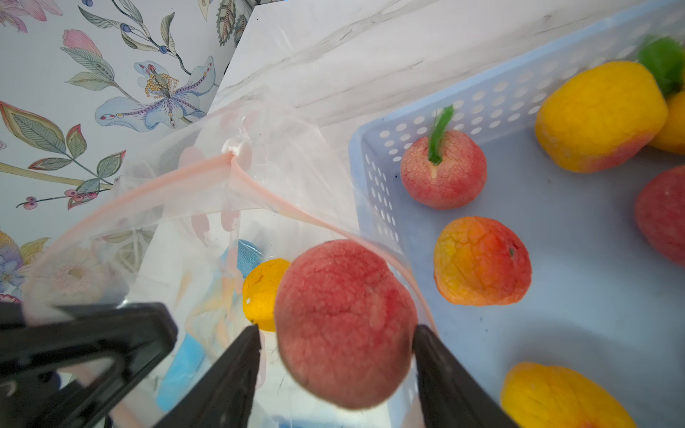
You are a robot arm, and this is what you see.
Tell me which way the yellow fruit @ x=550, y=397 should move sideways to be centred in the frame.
left

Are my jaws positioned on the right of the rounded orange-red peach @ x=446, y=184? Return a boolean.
false

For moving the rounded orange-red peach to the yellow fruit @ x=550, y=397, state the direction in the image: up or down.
down

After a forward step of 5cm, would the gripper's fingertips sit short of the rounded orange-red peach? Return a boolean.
true

